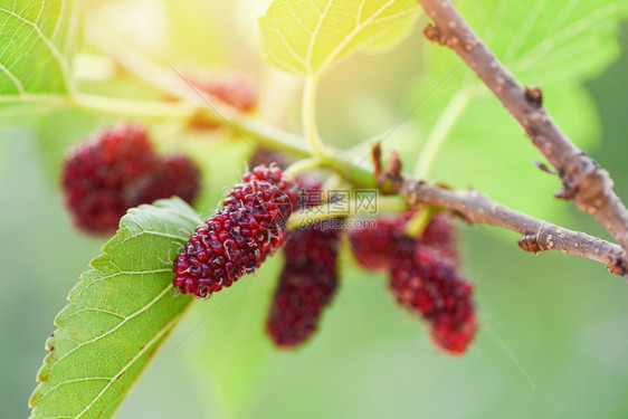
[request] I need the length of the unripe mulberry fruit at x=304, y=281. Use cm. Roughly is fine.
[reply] Around 3 centimetres.
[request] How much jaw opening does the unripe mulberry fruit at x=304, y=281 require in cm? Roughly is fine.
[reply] Around 1 centimetre.
